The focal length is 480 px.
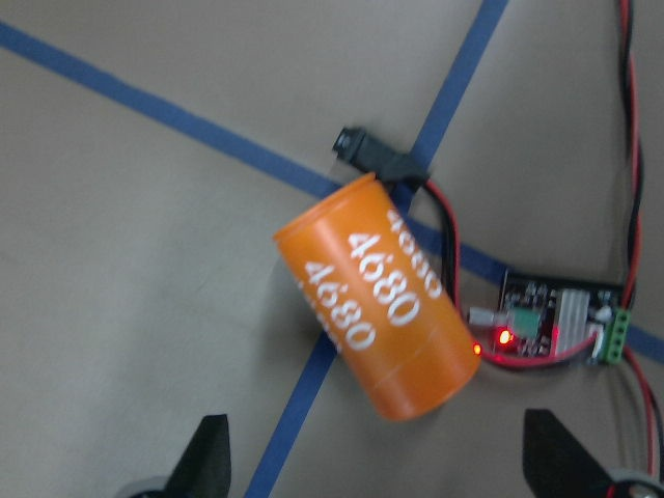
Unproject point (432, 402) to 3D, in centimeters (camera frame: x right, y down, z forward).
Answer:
(3.5, 5.6, 17.5)

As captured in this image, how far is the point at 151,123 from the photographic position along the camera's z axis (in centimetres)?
21.2

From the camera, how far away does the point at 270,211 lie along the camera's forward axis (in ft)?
0.697

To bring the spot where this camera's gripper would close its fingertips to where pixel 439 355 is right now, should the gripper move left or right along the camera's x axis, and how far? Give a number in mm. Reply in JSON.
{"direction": "right", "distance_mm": 26}

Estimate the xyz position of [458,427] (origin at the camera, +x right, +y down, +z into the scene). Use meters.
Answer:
(0.054, 0.080, 0.213)

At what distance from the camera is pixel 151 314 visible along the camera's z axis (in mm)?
213

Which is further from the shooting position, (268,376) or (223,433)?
(268,376)

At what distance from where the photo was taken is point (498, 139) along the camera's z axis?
0.212m

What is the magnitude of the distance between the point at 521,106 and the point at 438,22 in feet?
0.171

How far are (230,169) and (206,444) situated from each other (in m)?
0.123

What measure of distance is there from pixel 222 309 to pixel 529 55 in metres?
0.176

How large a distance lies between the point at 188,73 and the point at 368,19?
3.27 inches

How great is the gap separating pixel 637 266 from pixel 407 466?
0.135 m

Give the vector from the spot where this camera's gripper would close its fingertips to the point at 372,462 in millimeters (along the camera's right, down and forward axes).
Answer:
(4, 37, 53)

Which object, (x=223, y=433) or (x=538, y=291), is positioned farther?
(x=538, y=291)

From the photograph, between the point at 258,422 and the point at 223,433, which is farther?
the point at 258,422

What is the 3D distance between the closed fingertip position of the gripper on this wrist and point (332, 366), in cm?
5.5

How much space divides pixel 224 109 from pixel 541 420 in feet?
0.563

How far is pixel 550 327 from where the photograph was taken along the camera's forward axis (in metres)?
0.208

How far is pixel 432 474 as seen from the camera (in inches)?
8.41

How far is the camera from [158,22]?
212mm

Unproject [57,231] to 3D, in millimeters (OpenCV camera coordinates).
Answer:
(-124, -7, 213)

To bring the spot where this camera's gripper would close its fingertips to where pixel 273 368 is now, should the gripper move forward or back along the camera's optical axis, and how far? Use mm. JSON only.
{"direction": "forward", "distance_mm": 53}

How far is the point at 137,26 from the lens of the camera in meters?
0.212

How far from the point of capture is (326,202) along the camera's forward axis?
0.174 metres
